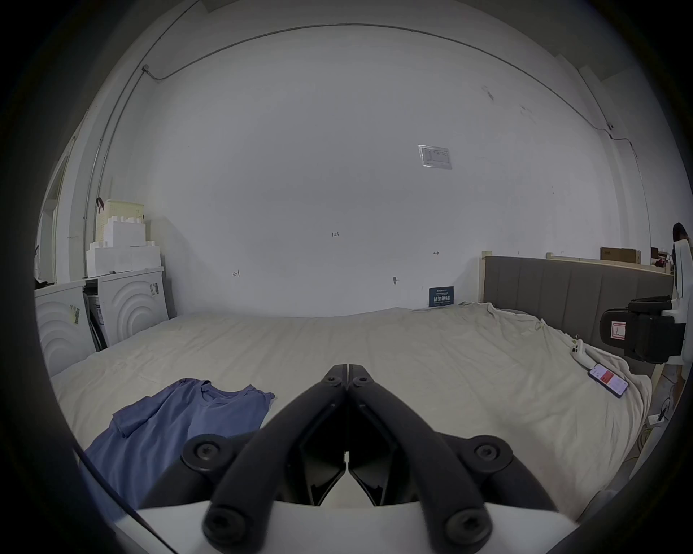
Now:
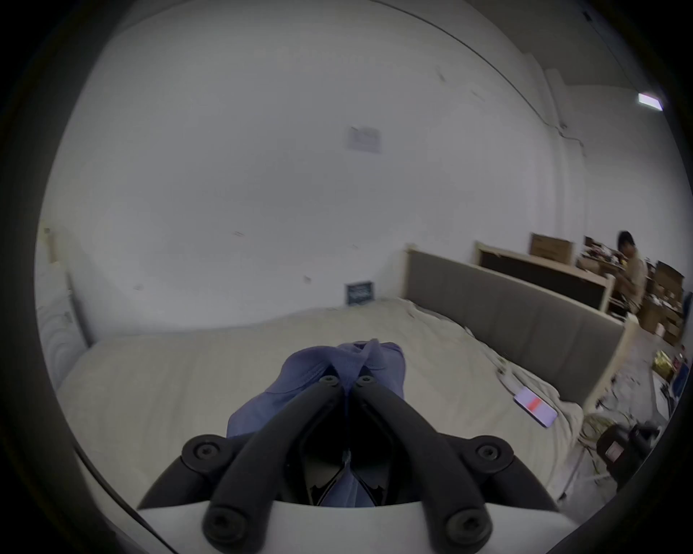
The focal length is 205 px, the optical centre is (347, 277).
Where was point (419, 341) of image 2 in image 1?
[498, 329]
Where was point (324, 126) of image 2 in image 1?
[403, 148]
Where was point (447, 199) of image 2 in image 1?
[516, 210]
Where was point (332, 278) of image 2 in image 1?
[416, 281]
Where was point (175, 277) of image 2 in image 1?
[273, 268]
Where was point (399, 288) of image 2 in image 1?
[478, 293]
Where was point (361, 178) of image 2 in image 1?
[439, 191]
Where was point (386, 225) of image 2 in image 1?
[464, 234]
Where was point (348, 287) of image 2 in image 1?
[431, 290]
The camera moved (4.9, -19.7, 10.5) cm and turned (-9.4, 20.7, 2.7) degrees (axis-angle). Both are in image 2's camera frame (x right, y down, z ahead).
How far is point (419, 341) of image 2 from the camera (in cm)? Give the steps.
Same point in image 1: (498, 329)
Lens distortion: too large to triangulate
Estimated depth: about 77.0 cm
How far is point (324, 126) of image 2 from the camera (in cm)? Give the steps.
Same point in image 1: (403, 148)
Lens distortion: too large to triangulate
Estimated depth: about 88.9 cm
